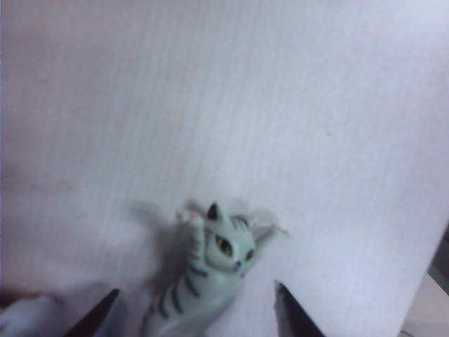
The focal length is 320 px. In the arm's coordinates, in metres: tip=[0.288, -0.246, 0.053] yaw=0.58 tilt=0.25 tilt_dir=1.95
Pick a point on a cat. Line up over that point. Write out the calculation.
Cat: at (210, 271)
Going straight down, the gripper lands at: (199, 293)
Offset right in the image ~ 0.003 m
Offset up in the image ~ 0.006 m
Image right, in the arm's axes = (cos(yaw), sin(yaw)) = (cos(0.58), sin(0.58)) = (0.836, 0.548)
Image up, in the arm's axes = (-sin(yaw), cos(yaw)) = (-0.548, 0.836)
Move = offset right * image right + offset up * image up = 0.003 * (0.836, 0.548) + 0.006 * (-0.548, 0.836) = (-0.001, 0.007) m
Target = tip + move = (0.288, -0.246) + (-0.001, 0.007) = (0.287, -0.239) m
Length of the move = sqrt((-0.001)**2 + 0.007**2) = 0.007 m
Lined up before the move (within 0.02 m)? 0.007 < 0.02, so yes
